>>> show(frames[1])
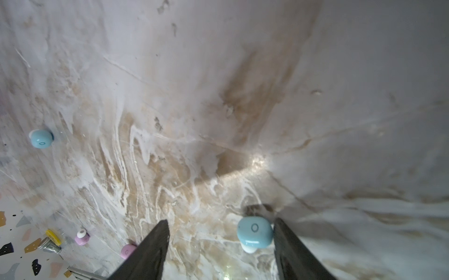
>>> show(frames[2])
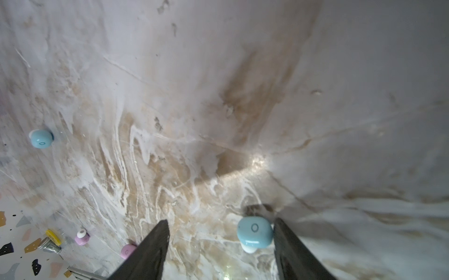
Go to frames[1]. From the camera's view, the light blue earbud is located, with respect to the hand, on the left.
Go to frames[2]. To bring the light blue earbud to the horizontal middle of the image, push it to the right.
